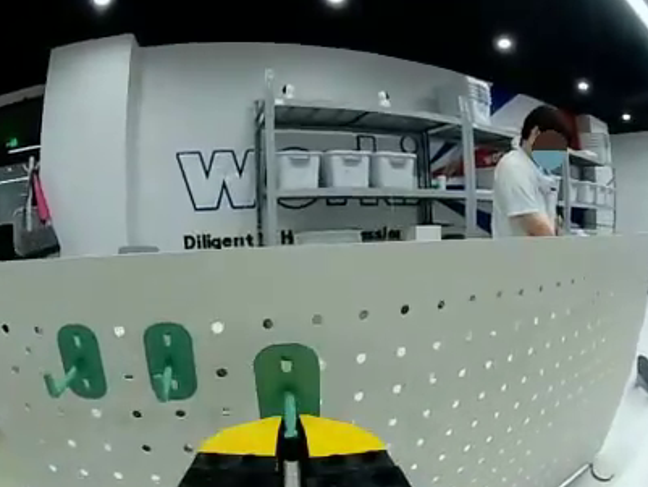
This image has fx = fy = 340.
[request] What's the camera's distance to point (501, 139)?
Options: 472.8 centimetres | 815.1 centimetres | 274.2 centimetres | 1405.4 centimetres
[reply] 274.2 centimetres
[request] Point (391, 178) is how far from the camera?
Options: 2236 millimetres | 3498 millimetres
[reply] 2236 millimetres
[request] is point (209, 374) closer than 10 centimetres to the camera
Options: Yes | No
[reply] No
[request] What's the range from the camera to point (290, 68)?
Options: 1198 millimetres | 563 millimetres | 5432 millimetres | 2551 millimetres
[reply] 2551 millimetres
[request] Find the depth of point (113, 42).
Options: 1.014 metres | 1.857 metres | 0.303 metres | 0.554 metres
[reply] 1.857 metres
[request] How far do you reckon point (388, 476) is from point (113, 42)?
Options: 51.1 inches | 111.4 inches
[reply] 111.4 inches
